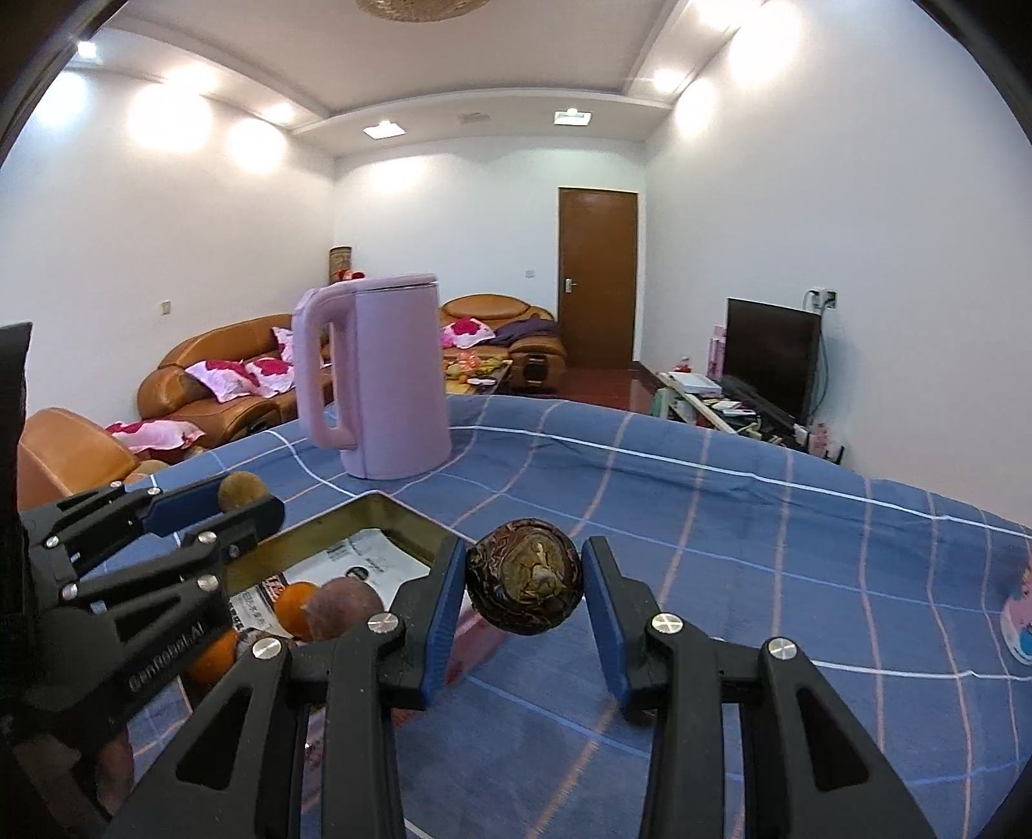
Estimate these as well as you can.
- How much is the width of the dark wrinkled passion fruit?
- 3.6 cm
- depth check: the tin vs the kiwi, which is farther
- The tin
